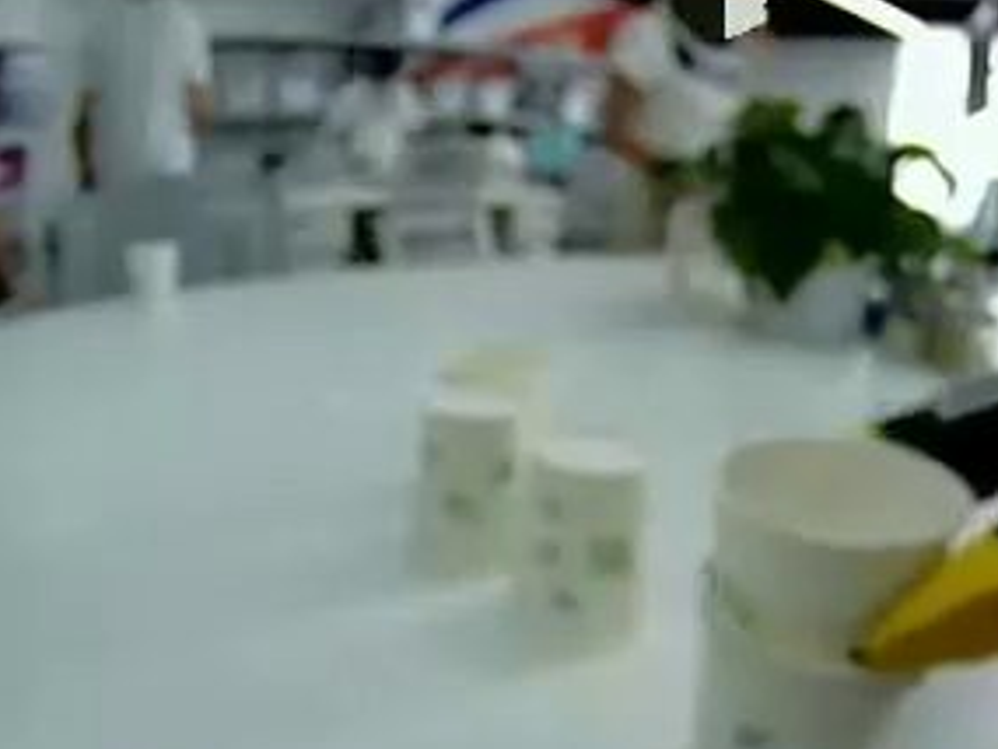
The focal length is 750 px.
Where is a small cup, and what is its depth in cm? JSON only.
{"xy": [467, 463], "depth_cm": 34.7}
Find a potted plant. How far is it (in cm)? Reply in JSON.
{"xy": [817, 232], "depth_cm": 81.3}
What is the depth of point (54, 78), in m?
2.148
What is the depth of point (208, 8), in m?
3.884
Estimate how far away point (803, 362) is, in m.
0.816
